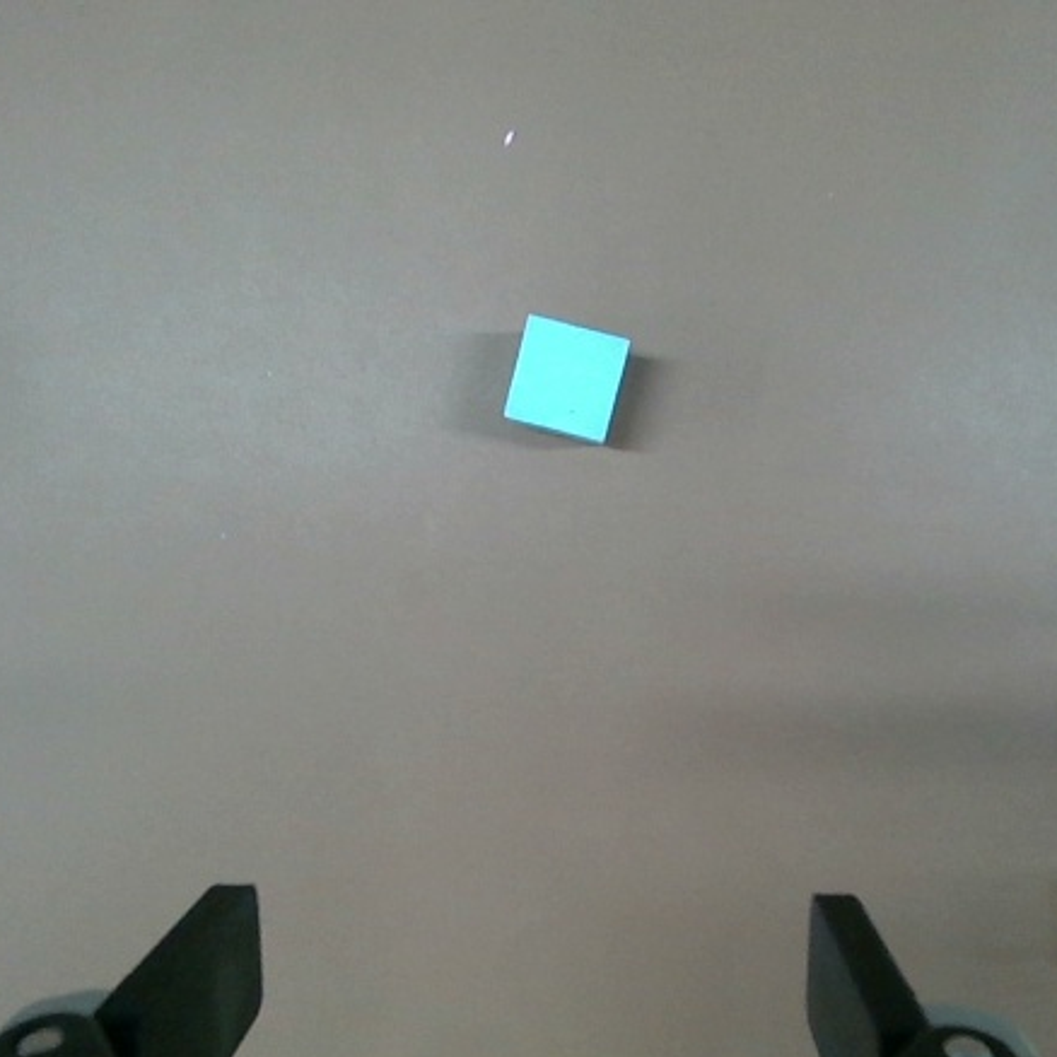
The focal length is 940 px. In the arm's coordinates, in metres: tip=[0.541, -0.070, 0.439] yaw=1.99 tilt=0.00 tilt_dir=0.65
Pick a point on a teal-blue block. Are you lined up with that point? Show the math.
Teal-blue block: pixel (568, 375)
Going straight down, the gripper lands at: (578, 623)
Error right in the picture ≈ -0.001 m
Error up in the picture ≈ 0.149 m
Picture right, in the arm's axes = (cos(yaw), sin(yaw)) = (cos(1.99), sin(1.99)) = (-0.407, 0.913)
Picture up, in the arm's axes = (-sin(yaw), cos(yaw)) = (-0.913, -0.407)
Move = error right × picture right + error up × picture up = -0.001 × (-0.407, 0.913) + 0.149 × (-0.913, -0.407) = (-0.136, -0.062) m
Target = tip + move = (0.541, -0.070) + (-0.136, -0.062) = (0.405, -0.132) m
Length of the move = √((-0.136)² + (-0.062)²) = 0.149 m
Lined up (within 0.02 m)? 0.149 ≥ 0.02, so no
